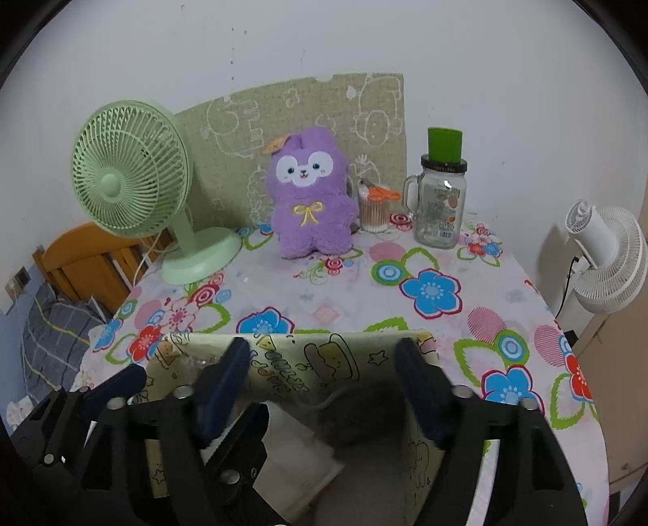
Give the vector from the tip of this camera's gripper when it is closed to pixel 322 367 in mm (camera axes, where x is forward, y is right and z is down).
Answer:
(31, -1, 24)

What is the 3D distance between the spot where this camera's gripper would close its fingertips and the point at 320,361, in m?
0.033

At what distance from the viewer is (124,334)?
30.1 cm

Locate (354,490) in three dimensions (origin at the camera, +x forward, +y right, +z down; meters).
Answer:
(0.138, 0.025, 0.163)

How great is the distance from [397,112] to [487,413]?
460 millimetres

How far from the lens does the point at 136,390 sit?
0.116 meters

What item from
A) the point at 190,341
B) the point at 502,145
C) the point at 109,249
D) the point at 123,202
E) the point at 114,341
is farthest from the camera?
the point at 109,249

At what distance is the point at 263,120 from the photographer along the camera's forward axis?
0.382m

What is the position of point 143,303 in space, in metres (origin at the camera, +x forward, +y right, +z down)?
(0.357, -0.316, 0.046)

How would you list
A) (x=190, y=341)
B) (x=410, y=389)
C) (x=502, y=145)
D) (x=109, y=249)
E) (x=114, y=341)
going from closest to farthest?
(x=410, y=389)
(x=190, y=341)
(x=114, y=341)
(x=502, y=145)
(x=109, y=249)

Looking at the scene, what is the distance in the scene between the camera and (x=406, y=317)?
275 mm

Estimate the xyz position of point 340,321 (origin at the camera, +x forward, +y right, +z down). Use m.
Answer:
(0.285, 0.022, 0.052)

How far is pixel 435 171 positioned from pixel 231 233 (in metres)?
0.376

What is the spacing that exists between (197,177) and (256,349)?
0.448 meters

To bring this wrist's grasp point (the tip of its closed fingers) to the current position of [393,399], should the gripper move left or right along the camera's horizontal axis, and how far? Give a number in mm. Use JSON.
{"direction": "right", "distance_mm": 49}

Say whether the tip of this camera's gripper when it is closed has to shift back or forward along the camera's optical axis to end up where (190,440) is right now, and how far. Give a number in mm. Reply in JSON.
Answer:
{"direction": "back", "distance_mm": 77}

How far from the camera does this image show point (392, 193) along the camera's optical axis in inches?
14.13

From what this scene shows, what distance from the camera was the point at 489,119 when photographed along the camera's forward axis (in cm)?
33.5

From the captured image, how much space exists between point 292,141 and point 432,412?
421 mm

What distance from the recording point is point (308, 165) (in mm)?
356

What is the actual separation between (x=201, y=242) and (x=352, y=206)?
0.959 ft

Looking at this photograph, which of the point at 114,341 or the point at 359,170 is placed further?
the point at 359,170

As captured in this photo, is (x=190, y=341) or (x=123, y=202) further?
(x=123, y=202)

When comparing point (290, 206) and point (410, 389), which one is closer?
point (410, 389)

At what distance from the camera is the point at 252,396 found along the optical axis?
0.634 ft

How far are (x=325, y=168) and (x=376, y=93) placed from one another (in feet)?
0.592

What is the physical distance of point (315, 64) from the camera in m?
0.313
